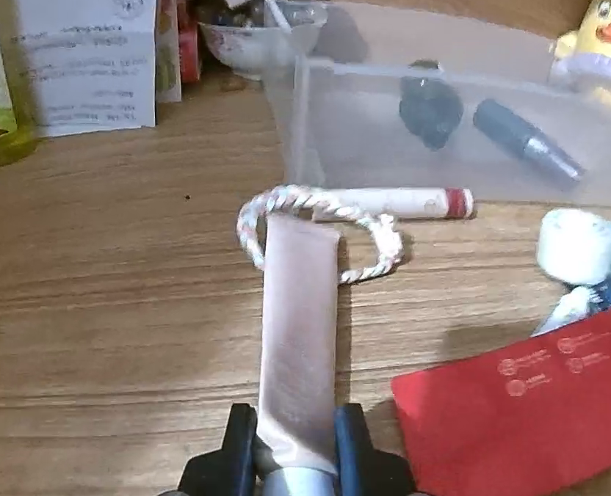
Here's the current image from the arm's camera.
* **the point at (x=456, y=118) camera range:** 0.202 m
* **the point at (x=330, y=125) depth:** 0.195 m
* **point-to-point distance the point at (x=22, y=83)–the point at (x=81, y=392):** 0.233 m
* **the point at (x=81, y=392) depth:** 0.141 m
